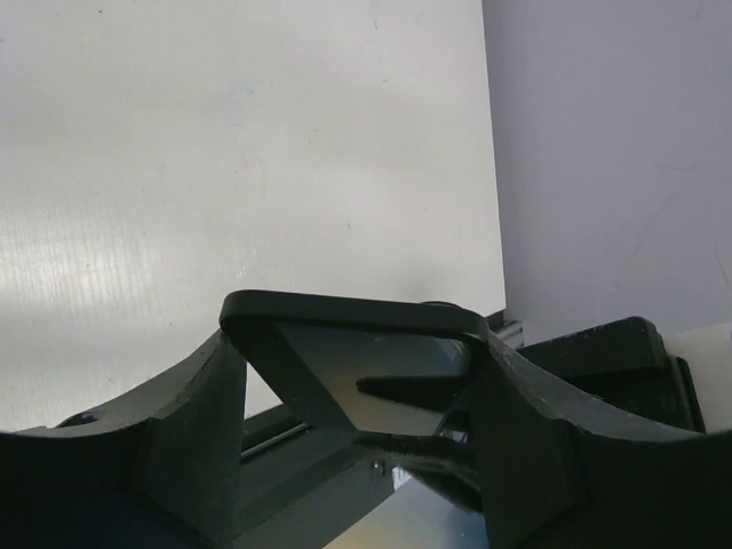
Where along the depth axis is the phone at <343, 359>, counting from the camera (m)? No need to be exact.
0.13 meters.
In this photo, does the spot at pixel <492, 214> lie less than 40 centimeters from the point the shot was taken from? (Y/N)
N.
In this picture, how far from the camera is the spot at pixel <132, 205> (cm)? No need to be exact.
34 centimeters.
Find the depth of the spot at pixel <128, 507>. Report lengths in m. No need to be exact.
0.06 meters.
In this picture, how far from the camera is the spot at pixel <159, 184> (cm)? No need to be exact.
36 centimeters.
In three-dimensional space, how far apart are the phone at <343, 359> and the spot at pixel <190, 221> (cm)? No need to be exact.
29 centimeters.
